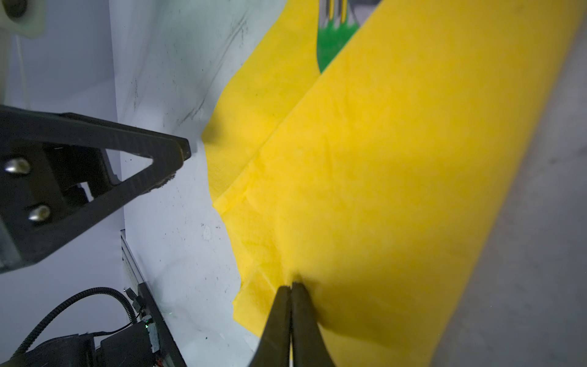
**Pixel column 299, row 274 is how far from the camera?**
Somewhere near 3.6 in.

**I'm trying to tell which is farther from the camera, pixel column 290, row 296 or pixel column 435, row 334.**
pixel column 290, row 296

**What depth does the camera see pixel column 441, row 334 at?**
Roughly 2.5 in.

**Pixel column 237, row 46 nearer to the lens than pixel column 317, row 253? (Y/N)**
N.

